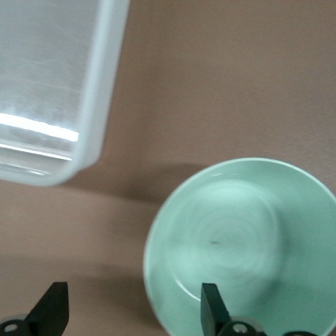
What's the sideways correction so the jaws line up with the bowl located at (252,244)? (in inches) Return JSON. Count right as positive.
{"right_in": 3.1}

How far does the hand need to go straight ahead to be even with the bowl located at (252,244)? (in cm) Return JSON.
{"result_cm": 5.0}

